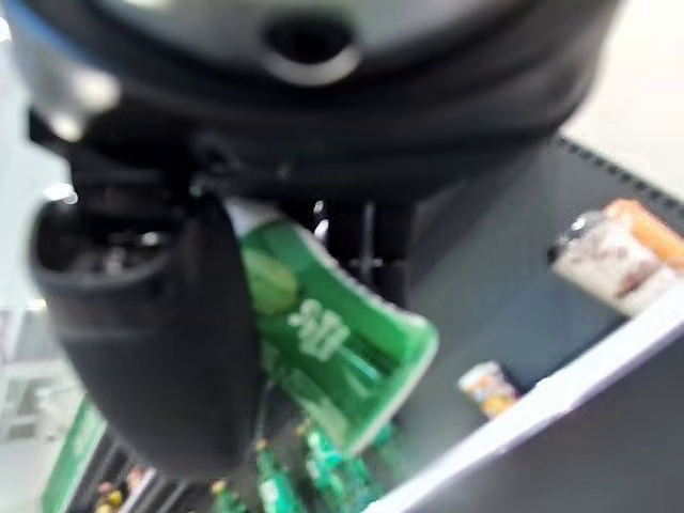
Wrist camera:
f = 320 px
nearer of the surface at (105, 421) and the surface at (399, 257) - the surface at (105, 421)
the surface at (316, 408) range from camera - 84 mm
sensor-to-surface at (357, 259) distance - 126 mm
